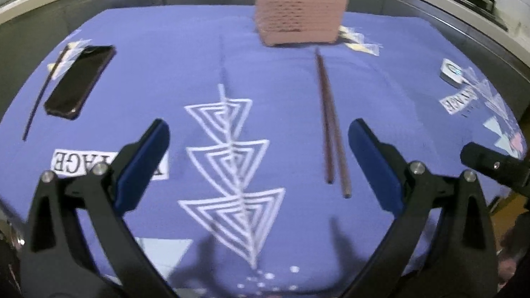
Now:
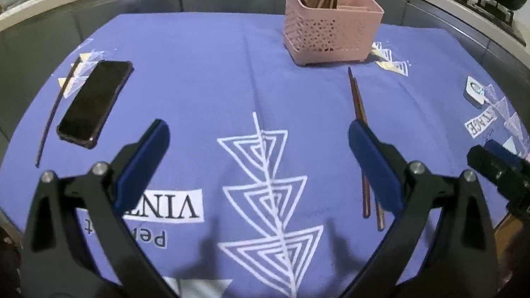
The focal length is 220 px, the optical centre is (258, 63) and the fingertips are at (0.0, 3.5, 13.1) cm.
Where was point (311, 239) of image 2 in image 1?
[272, 201]
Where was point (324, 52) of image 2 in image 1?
[291, 33]
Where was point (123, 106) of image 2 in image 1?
[105, 83]
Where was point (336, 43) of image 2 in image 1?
[302, 24]
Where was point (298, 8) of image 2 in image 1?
out of view
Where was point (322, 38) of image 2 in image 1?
[289, 19]
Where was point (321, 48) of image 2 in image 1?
[288, 29]
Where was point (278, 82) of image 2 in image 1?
[247, 60]
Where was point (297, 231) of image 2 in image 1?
[257, 192]
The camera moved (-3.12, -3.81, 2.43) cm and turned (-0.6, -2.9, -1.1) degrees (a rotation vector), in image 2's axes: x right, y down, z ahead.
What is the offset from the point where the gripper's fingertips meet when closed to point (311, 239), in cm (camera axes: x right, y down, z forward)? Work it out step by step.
Match in image 1: (272, 201)
Lens distortion: too large to triangulate
Depth by eye ≈ 15.3 cm
Right of the camera ≈ 5.0 cm
Down from the camera ≈ 16.7 cm
Offset = (right, down, depth) - fingertips = (5.0, 16.7, 15.3) - (0.0, 3.5, 13.1) = (5.0, 13.2, 2.2) cm
Is that point where the fingertips would close? no
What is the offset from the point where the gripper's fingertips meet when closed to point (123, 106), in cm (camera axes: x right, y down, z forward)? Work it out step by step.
Match in image 1: (105, 83)
Lens distortion: too large to triangulate
Depth by eye ≈ 26.2 cm
Right of the camera ≈ -18.9 cm
Down from the camera ≈ 6.1 cm
Offset = (right, down, depth) - fingertips = (-18.9, 6.1, 26.2) - (0.0, 3.5, 13.1) = (-18.9, 2.6, 13.1) cm
Is that point where the fingertips would close? no
